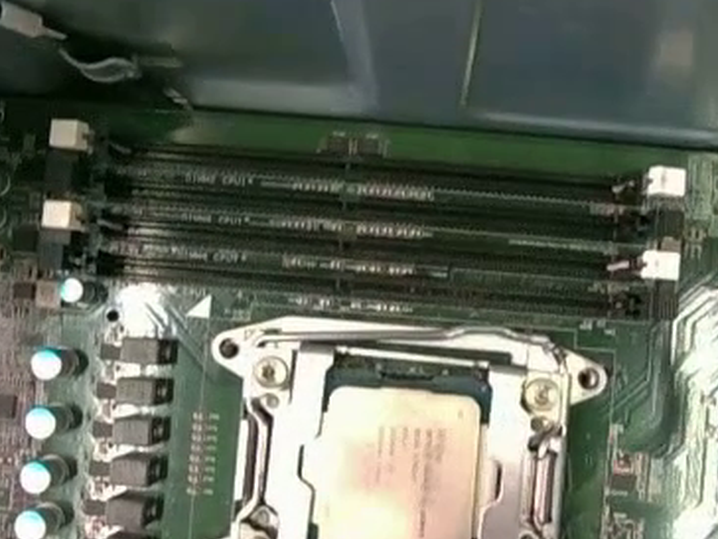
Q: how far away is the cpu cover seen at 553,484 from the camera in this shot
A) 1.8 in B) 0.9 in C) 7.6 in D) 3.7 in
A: C
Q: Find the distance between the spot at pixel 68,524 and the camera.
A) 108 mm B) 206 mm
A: B
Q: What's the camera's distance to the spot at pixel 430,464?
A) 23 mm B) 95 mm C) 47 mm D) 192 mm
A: D
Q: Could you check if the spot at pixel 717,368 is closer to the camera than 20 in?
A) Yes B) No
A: A
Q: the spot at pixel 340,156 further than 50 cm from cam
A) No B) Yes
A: A
